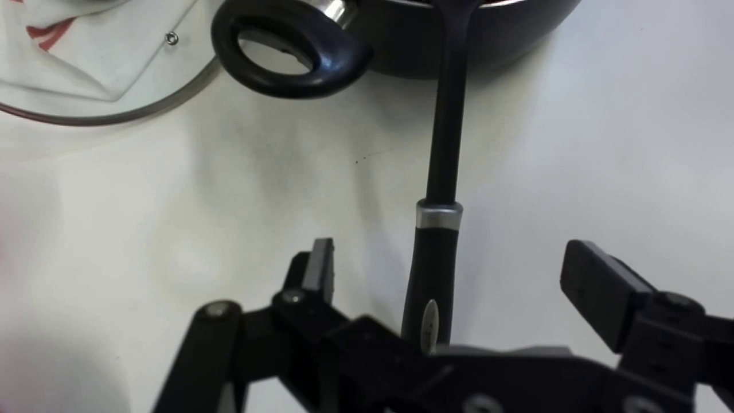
What's the camera's distance to the spot at <684, 267>? Reply in plain English. Answer: Estimated at 291 mm.
Need depth of the spot at <20, 135> from the camera. Reply in plain English. Answer: It's about 323 mm away.
which one closer to camera, the spot at <291, 213> or the spoon at pixel <442, 172>? Reply in plain English. Answer: The spoon at pixel <442, 172> is nearer the lens.
camera to the spot at <432, 244> distance pls
Reply in plain English. Answer: I'd say 233 mm.
Compare the depth of the spot at <564, 369> and the spot at <389, 54>. Which is farther? Reply in plain English. Answer: The spot at <389, 54> is further.
The spot at <559, 296>: more than 100 mm from the lens or not? Answer: yes
Quick check: how far is the spot at <20, 135> from the spoon at pixel <442, 172>? Reply in plain English. Answer: Just about 324 mm.
